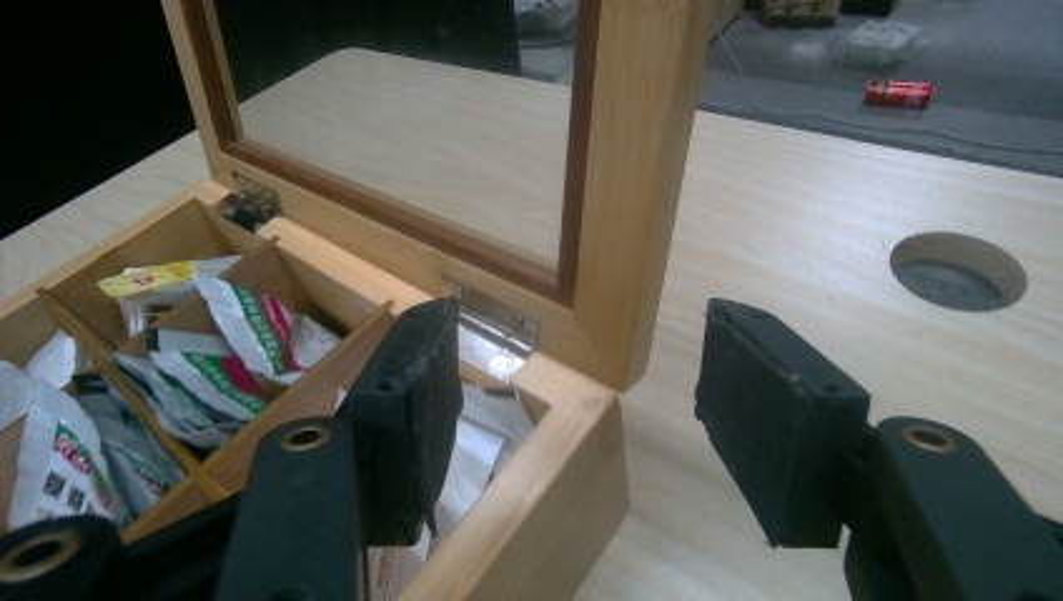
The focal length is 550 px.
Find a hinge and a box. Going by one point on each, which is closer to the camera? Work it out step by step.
Hinge: at (497, 329), depth ≈ 16.0 cm
Box: at (357, 254), depth ≈ 19.6 cm
Comparison: 16.0 < 19.6
Answer: hinge
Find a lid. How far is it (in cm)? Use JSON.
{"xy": [492, 181], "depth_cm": 15.6}
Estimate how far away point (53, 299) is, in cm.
21.4
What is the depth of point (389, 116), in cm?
18.2
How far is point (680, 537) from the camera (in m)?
0.183
